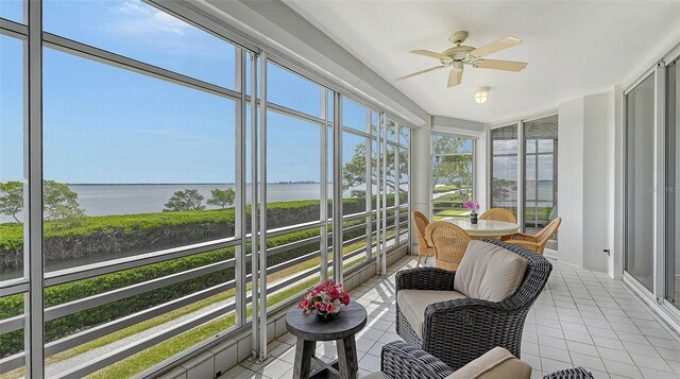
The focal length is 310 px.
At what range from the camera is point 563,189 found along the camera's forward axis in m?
5.03

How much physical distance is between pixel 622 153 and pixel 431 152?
122 inches

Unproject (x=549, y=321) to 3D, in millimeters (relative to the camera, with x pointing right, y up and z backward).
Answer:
(1960, -1230, -2932)

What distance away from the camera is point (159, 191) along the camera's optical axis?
2068mm

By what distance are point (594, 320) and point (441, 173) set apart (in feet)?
13.6

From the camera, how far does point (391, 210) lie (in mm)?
5312

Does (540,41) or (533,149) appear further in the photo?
(533,149)

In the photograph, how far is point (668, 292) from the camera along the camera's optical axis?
3078mm

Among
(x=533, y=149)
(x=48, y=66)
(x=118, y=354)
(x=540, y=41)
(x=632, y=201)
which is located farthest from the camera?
(x=533, y=149)

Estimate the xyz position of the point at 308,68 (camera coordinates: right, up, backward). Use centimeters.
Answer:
(-30, 115, -298)

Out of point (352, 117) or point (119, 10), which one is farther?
point (352, 117)

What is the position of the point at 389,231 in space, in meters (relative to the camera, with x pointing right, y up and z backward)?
(0.86, -0.74, -5.44)

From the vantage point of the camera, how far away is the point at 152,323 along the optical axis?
2158mm

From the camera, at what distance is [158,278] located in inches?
80.6

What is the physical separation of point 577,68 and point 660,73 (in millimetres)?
706

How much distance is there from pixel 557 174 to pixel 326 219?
4353mm

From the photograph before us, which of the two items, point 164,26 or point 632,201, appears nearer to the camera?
point 164,26

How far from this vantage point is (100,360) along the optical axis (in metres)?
1.73

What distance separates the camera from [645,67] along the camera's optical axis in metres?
3.49

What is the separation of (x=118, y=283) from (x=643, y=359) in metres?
3.60

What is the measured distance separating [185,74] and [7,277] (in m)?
1.43

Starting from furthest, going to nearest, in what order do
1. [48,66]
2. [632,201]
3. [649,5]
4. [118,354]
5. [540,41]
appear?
1. [632,201]
2. [540,41]
3. [649,5]
4. [118,354]
5. [48,66]

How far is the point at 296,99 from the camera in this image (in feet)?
10.2
